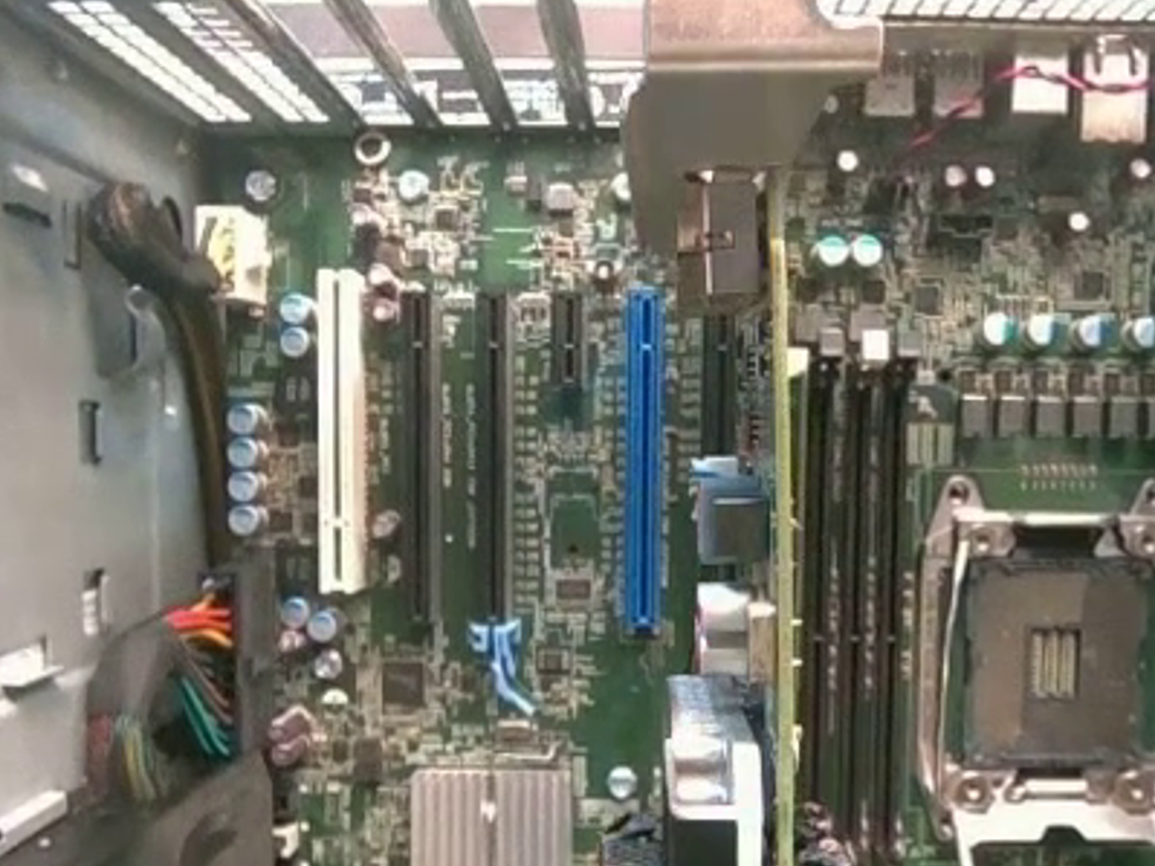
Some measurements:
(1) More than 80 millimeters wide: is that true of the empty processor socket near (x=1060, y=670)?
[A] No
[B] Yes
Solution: A
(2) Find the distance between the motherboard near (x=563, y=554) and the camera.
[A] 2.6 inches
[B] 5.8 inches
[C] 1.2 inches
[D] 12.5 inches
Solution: D
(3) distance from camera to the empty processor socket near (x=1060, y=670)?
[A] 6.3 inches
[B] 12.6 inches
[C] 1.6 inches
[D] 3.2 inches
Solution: B
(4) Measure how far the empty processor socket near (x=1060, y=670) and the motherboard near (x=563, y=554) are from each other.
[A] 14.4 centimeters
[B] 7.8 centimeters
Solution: A
